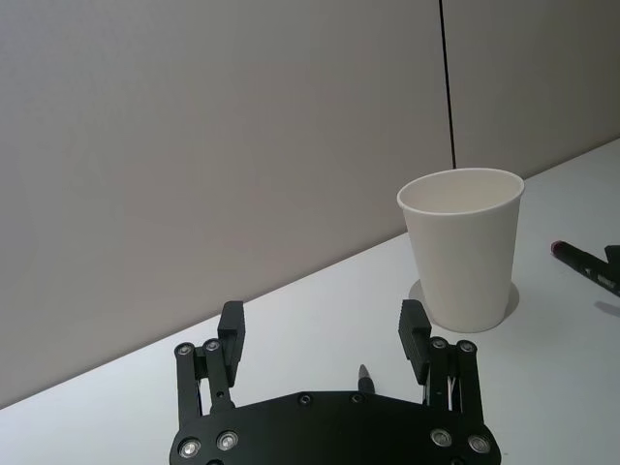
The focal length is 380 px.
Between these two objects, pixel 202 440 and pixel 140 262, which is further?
pixel 140 262

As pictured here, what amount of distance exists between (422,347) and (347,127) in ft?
1.015

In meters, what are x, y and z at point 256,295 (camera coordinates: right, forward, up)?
(-0.061, 0.438, -0.071)

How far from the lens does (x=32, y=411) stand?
34.8cm

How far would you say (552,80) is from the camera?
502mm

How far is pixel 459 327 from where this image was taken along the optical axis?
30.4 cm

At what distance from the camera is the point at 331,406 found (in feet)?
0.341

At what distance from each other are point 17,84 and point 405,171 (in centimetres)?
38.2

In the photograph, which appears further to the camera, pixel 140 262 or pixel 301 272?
pixel 301 272

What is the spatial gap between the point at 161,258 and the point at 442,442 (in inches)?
13.30

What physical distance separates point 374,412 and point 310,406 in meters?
0.017

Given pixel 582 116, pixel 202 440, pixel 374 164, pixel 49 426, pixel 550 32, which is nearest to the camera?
pixel 202 440

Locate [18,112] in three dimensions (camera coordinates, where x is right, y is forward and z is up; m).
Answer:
(-0.227, 0.295, 0.095)

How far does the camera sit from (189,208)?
374 mm

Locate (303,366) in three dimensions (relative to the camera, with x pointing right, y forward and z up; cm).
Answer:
(-0.5, 31.5, -11.0)

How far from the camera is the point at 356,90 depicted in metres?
0.400

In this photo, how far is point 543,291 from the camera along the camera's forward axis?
32.4 cm

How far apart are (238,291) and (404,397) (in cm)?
22.4

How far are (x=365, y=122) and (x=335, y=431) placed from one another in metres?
0.368

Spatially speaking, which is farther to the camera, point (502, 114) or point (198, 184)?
point (502, 114)

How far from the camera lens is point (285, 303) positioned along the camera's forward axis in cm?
40.6

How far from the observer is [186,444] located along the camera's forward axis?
99mm

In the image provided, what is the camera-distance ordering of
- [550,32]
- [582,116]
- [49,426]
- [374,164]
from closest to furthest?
[49,426], [374,164], [550,32], [582,116]
